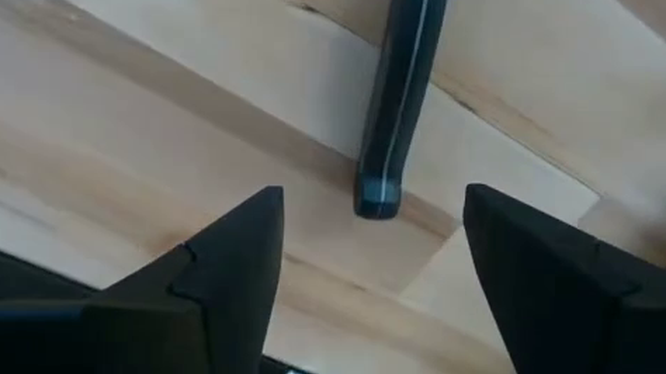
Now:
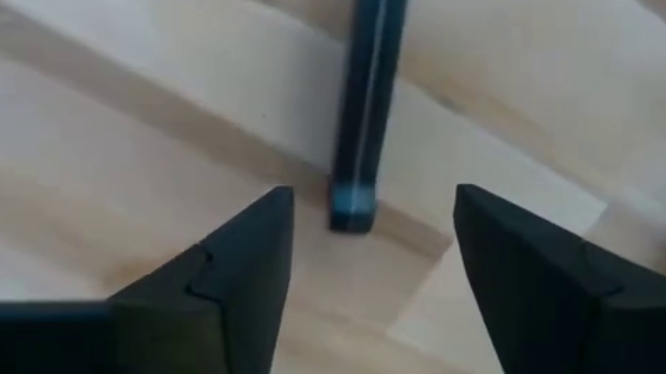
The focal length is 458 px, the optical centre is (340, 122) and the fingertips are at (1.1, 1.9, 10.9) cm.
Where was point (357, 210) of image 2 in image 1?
[388, 200]
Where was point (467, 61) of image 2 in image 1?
[487, 68]
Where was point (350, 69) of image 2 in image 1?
[386, 70]
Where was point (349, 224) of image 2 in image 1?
[378, 210]
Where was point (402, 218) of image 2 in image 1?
[422, 204]
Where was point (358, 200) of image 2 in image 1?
[390, 192]
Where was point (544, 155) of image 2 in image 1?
[547, 152]
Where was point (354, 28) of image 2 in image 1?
[389, 34]
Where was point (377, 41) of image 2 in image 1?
[417, 43]
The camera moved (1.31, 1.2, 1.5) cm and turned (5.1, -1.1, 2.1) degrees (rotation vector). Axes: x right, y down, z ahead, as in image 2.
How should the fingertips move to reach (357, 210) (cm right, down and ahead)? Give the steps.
In image 1: (388, 200)
Lens distortion: small
With the camera's turn undone = (388, 200) rotated by (-5.1, 1.1, -2.1) degrees = (402, 241)
Shift in x = 402 - 357 = 45 px
Pixels from centre = 402 - 340 = 62 px
Depth = (focal length * move right - pixels from centre * move ahead) / shift = (458 * 1.31 - 62 * 1.5) / 45 = (599.98 - 93) / 45 = 506.98 / 45 = 11.3 cm
Right of the camera = (x - centre x) * depth / focal length = (357 - 340) * 11.3 / 458 = 0.4 cm
Down from the camera = (y - centre y) * depth / focal length = (210 - 122) * 11.3 / 458 = 2.2 cm
From the fingertips = (right, down, depth) - fingertips = (0.4, 2.2, 11.3) - (1.1, 1.9, 10.9) = (-0.7, 0.3, 0.4) cm
Between the fingers? yes
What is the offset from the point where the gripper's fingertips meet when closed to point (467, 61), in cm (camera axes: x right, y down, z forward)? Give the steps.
In image 1: (487, 68)
Lens distortion: small
With the camera's turn undone = (487, 68) rotated by (-5.1, 1.1, -2.1) degrees = (494, 103)
Shift in y = 103 - 61 = 42 px
Pixels from centre = 103 - 122 = -19 px
Depth = (focal length * move down - pixels from centre * move ahead) / shift = (458 * 1.2 - (-19) * 1.5) / 42 = (549.6 - (-28.5)) / 42 = 578.1 / 42 = 13.8 cm
Right of the camera = (x - centre x) * depth / focal length = (467 - 340) * 13.8 / 458 = 3.8 cm
Down from the camera = (y - centre y) * depth / focal length = (61 - 122) * 13.8 / 458 = -1.8 cm
From the fingertips = (right, down, depth) - fingertips = (3.8, -1.8, 13.8) - (1.1, 1.9, 10.9) = (2.7, -3.7, 2.9) cm
Between the fingers? no
